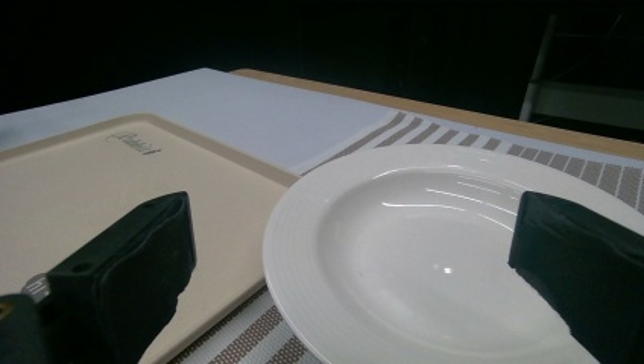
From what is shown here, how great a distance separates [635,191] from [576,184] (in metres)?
0.095

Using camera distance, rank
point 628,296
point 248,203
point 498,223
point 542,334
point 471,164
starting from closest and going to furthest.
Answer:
point 628,296 → point 542,334 → point 498,223 → point 471,164 → point 248,203

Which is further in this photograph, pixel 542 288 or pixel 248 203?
pixel 248 203

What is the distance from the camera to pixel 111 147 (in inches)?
15.29

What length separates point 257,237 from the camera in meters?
0.237

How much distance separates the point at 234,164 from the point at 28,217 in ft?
0.571

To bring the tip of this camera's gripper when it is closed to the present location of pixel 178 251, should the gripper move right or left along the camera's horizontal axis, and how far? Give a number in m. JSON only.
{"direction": "left", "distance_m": 0.043}

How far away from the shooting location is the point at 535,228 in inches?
3.19

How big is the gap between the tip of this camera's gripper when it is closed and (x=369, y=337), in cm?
6.6

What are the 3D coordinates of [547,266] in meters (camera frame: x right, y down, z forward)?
(0.054, 0.020, 0.078)

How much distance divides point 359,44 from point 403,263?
1.387 metres

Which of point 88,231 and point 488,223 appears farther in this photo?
point 88,231

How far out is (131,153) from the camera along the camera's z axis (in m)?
0.371

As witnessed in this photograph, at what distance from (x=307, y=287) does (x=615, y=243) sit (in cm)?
12.3

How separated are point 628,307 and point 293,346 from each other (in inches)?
5.54

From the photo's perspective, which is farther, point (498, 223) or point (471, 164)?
point (471, 164)

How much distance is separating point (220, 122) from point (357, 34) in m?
1.142

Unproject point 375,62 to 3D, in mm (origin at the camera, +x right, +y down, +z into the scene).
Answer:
(241, -527, 1460)

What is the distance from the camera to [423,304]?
179mm

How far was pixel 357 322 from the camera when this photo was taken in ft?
0.480

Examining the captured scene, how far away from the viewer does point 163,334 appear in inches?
6.85

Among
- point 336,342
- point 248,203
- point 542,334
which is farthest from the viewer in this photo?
point 248,203

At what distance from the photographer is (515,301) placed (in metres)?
0.178

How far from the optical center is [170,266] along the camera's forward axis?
76 millimetres

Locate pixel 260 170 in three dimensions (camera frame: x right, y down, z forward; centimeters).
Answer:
(-5.7, -1.0, 31.0)

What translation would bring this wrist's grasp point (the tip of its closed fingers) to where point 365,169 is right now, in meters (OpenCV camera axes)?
(0.025, -0.016, 0.141)

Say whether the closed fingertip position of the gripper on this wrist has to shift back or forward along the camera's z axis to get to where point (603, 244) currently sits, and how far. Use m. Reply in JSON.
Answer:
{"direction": "back", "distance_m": 0.047}
